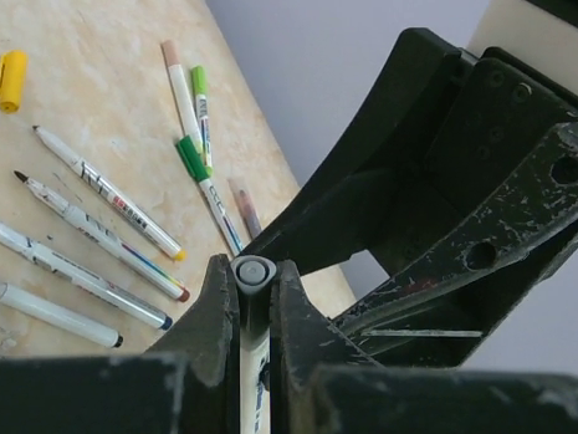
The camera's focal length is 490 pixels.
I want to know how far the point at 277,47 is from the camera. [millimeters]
The depth is 655 millimeters.
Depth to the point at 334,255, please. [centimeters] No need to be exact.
Maybe 21 centimeters.
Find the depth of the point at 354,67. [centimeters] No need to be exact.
63 centimeters.
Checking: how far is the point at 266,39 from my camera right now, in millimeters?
Roughly 657 millimeters from the viewpoint.
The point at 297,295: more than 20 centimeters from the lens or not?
No.
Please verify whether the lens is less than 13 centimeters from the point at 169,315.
No.
